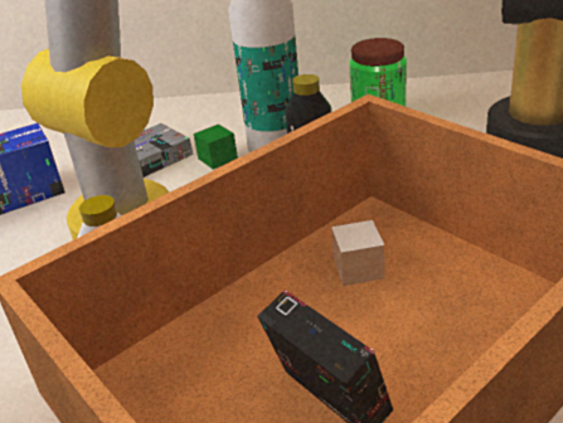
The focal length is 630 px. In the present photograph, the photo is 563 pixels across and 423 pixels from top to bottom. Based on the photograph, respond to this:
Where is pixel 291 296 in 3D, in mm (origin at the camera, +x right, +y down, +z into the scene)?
(7, 62, 465)

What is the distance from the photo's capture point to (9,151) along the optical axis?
2.383 ft

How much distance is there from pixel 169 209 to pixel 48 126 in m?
0.189

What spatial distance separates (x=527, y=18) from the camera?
68.1 cm

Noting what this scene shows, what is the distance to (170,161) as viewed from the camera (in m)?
0.815

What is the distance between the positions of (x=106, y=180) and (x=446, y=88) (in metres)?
0.539

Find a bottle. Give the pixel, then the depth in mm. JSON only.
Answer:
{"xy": [261, 33], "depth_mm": 712}

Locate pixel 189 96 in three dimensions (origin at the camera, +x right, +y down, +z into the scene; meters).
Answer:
(-0.147, -0.184, 0.999)

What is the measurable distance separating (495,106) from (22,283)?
597 millimetres

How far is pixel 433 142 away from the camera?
0.601 metres

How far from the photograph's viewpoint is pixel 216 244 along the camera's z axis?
57.5 cm

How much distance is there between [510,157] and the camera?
54.1 centimetres

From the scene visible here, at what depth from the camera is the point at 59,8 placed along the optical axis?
1.816 feet

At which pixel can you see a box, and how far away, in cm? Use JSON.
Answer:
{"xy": [328, 363], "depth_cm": 41.7}

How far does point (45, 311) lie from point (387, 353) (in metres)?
0.269

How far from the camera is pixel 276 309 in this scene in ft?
1.511
